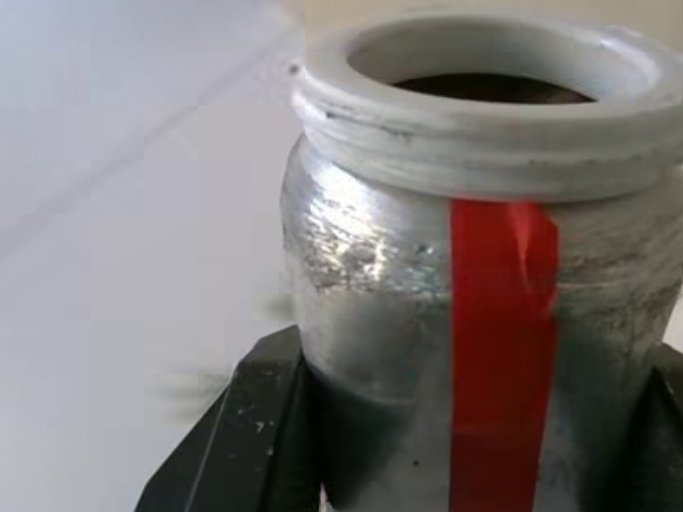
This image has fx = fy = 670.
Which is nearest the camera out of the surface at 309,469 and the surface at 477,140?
the surface at 477,140

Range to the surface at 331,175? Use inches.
2.6 inches

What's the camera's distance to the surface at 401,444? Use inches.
2.7 inches

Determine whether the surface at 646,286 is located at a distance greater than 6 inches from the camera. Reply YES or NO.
NO

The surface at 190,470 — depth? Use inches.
2.6 inches

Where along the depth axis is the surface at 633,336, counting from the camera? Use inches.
2.5 inches

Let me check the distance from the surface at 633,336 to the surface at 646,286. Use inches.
0.2 inches

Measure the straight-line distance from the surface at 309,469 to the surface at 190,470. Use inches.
0.6 inches

